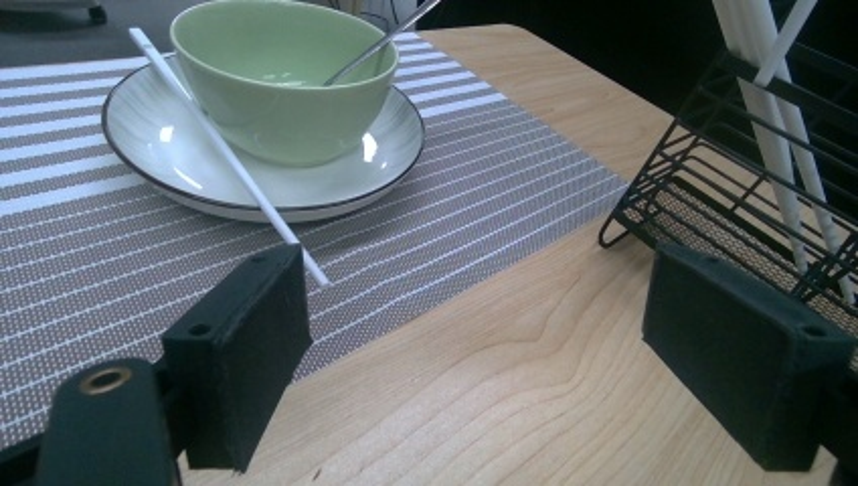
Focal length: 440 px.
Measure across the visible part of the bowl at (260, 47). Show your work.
True size ≈ 10.2 cm
Edges: (187, 83), (389, 83)
Size in the image = 389 - 187 = 202 px
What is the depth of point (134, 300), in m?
0.196
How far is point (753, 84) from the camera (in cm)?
18.9
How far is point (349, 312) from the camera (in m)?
0.214
